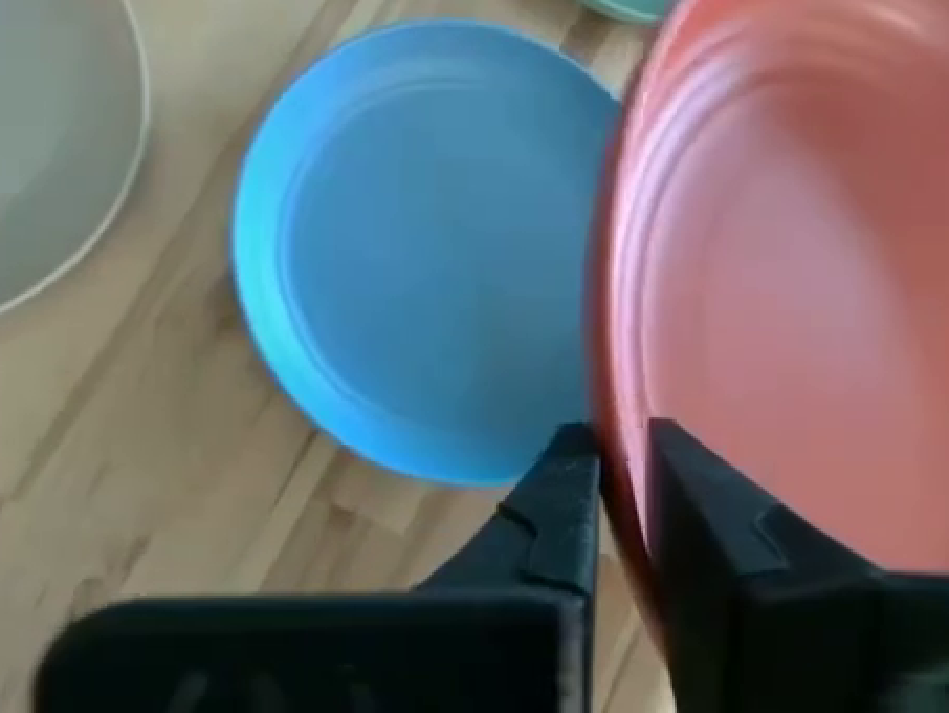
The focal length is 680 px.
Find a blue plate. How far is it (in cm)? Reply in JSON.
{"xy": [420, 181], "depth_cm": 30.3}
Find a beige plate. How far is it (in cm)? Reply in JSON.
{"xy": [9, 72], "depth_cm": 24.3}
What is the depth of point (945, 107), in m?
0.179
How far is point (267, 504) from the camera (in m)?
0.275
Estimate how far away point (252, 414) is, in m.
0.274
